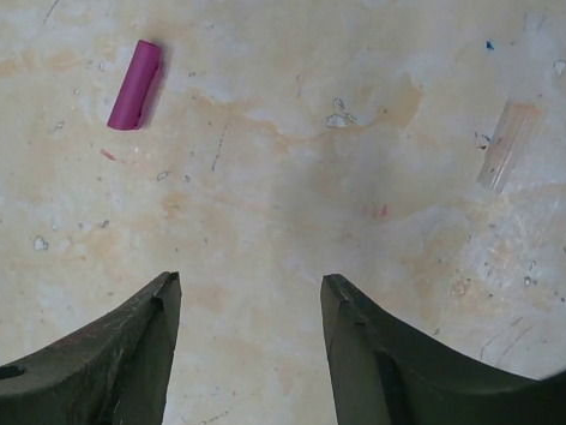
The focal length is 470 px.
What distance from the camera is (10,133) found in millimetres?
238

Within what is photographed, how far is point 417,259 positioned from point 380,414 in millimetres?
128

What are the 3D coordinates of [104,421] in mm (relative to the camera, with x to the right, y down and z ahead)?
(-29, 34, 74)

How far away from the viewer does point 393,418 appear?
0.243 ft

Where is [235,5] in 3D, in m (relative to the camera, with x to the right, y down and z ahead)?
(-0.020, -0.088, 0.198)

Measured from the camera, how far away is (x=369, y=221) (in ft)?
0.668

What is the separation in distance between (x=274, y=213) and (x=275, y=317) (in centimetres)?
5.1

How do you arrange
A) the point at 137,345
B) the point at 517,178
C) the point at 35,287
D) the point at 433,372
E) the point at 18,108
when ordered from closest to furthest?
the point at 433,372, the point at 137,345, the point at 517,178, the point at 18,108, the point at 35,287

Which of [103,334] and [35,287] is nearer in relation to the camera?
[103,334]

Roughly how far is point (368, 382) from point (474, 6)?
0.151m

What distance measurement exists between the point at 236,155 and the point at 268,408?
12.7cm

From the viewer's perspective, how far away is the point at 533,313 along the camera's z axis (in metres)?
0.195

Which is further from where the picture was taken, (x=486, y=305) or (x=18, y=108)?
(x=18, y=108)

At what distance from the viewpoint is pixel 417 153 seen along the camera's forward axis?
193mm

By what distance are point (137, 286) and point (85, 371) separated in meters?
0.174

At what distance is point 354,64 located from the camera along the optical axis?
19.2 centimetres

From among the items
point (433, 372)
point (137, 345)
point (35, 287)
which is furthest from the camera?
point (35, 287)

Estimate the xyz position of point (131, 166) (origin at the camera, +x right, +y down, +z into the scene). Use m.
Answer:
(-0.074, -0.022, 0.225)

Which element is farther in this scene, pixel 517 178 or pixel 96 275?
pixel 96 275

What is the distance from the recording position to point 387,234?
0.203m

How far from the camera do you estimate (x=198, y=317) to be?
0.234 meters

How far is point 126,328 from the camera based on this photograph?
0.095 meters

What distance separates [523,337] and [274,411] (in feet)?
0.395
